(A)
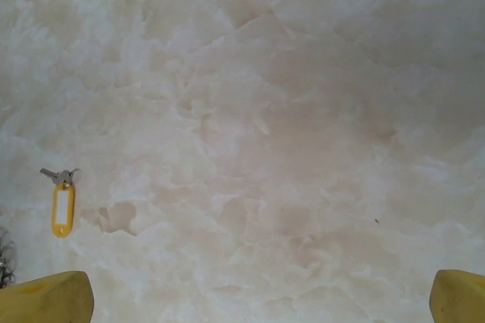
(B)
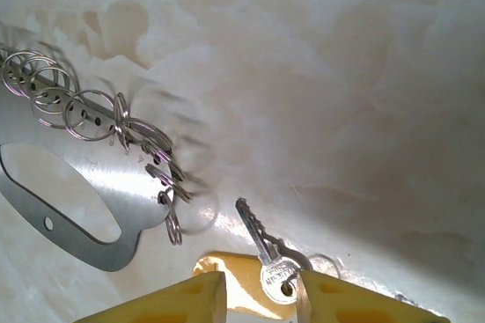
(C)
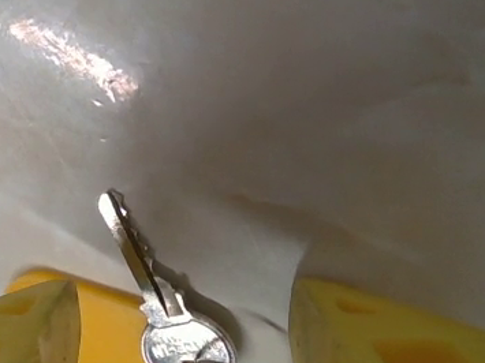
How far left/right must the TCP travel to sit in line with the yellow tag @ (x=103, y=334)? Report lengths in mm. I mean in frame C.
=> The lateral move that lines the hand up with the yellow tag @ (x=103, y=334) is 17 millimetres left.
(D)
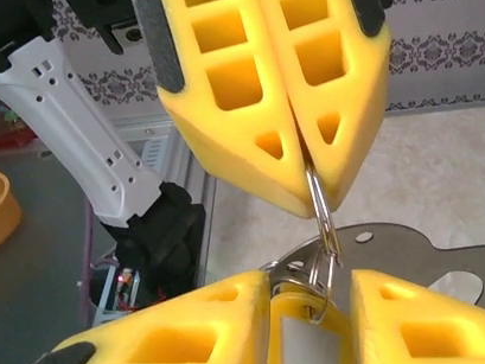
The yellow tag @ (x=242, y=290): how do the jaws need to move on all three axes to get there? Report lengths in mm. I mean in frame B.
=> Along the gripper's own axes, the yellow tag @ (x=242, y=290) is offset from the fingertips by 7 millimetres left, 36 millimetres down and 33 millimetres forward.
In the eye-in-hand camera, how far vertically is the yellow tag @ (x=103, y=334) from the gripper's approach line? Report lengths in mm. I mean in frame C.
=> The end-effector-frame vertical offset from the gripper line to the yellow tag @ (x=103, y=334) comes out to 18 millimetres down.
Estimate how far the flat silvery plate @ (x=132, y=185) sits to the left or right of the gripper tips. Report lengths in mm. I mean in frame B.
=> The TCP must translate sideways to align with the flat silvery plate @ (x=132, y=185), by 59 millimetres left.
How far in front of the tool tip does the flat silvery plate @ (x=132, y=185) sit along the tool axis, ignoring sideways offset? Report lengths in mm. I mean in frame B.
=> In the gripper's forward direction, the gap from the tips to the flat silvery plate @ (x=132, y=185) measures 68 millimetres.
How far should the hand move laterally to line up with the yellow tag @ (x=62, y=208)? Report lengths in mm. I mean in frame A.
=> In the left-right direction, the yellow tag @ (x=62, y=208) is displaced from the claw by 177 millimetres left.
